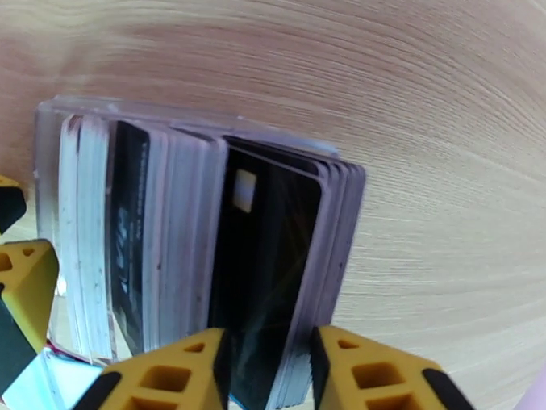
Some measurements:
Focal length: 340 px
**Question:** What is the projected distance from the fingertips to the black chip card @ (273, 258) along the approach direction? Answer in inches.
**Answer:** 0.4

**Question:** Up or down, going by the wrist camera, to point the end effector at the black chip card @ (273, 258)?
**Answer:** up

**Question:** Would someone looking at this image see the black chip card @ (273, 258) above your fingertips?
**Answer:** yes

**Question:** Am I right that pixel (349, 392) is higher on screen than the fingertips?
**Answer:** no

